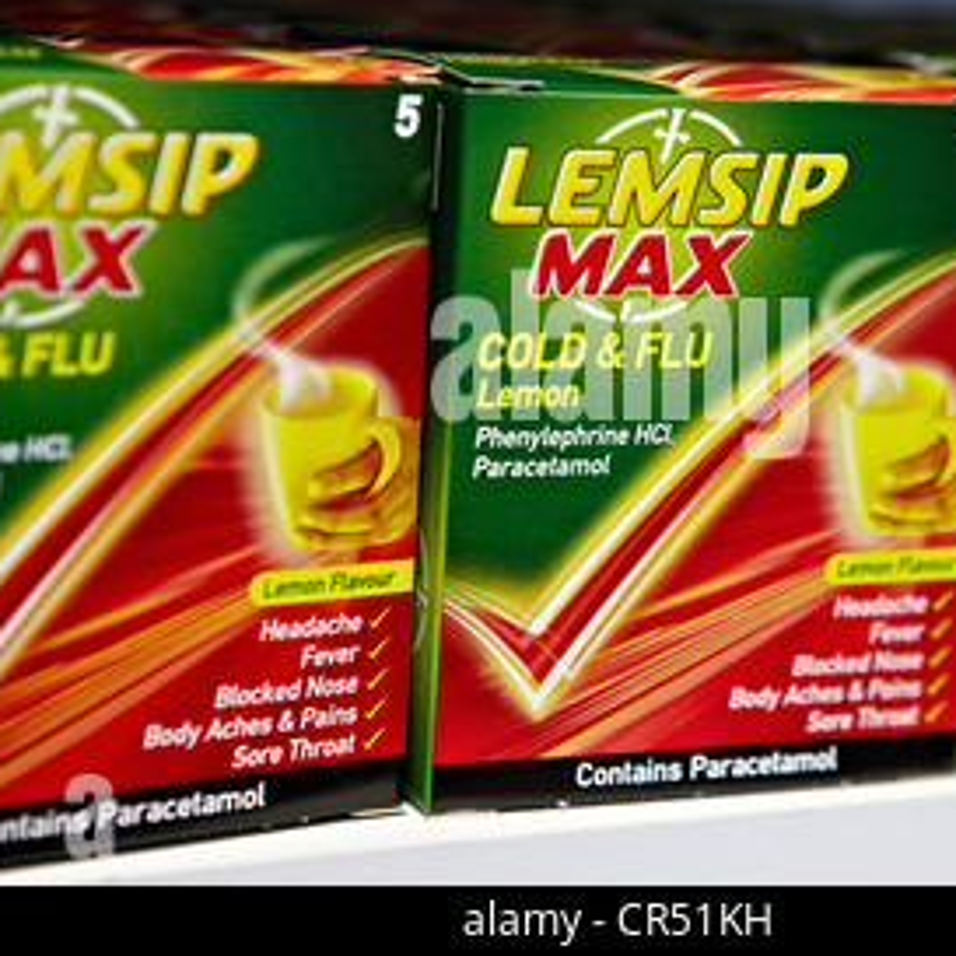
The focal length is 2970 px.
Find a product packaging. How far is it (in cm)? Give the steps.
Location: (698, 428)
Edge pixels: (635, 793), (768, 71)
Size in the image = sqrt((768 - 635)^2 + (793 - 71)^2) = 734 px
Real size ≈ 10.8 cm
Distance from the camera = focal length * real size / size in the image = 2970 * 10.8 / 734 = 43.7 cm
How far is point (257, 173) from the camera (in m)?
0.410
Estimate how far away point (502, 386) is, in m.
0.425
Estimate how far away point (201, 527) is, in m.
0.415
